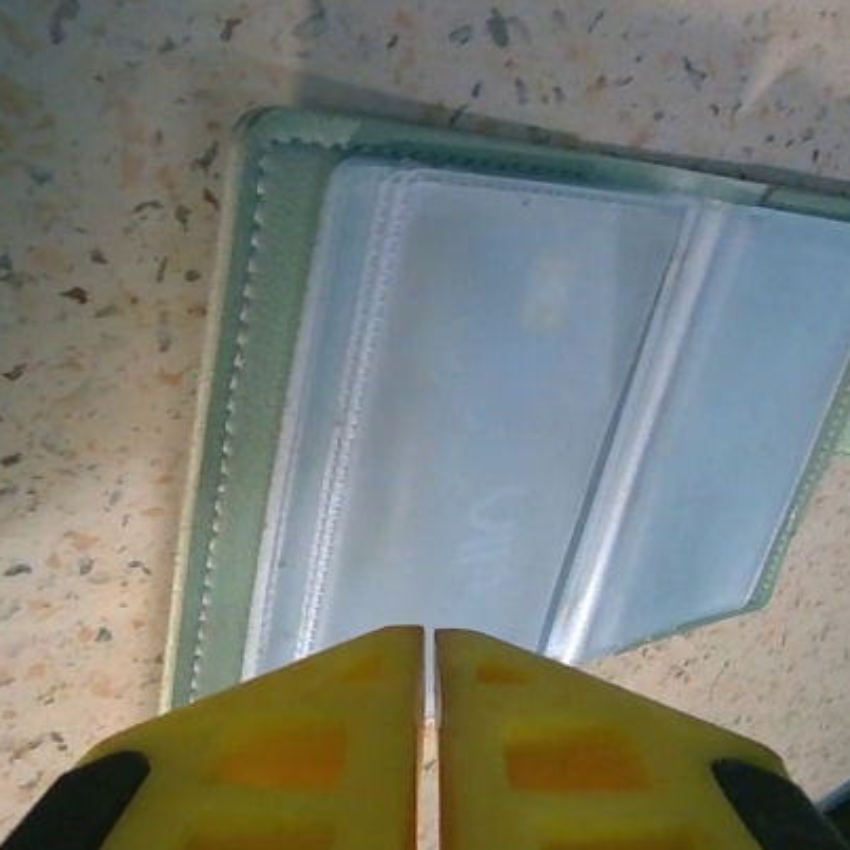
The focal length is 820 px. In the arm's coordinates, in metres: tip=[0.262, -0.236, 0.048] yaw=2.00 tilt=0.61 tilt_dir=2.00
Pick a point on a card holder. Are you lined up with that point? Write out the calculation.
Card holder: at (481, 456)
Spot straight below the gripper: (314, 541)
Gap right in the image ≈ 0.028 m
Gap up in the image ≈ 0.005 m
Image right, in the arm's axes = (cos(yaw), sin(yaw)) = (cos(2.00), sin(2.00)) = (-0.416, 0.909)
Image up, in the arm's axes = (-sin(yaw), cos(yaw)) = (-0.909, -0.416)
Move = gap right · image right + gap up · image up = 0.028 · (-0.416, 0.909) + 0.005 · (-0.909, -0.416) = (-0.016, 0.023) m
Goal = tip + move = (0.262, -0.236) + (-0.016, 0.023) = (0.246, -0.213) m
Distance to move = √((-0.016)² + 0.023²) = 0.028 m
Lined up (within 0.02 m)? 0.028 ≥ 0.02, so no
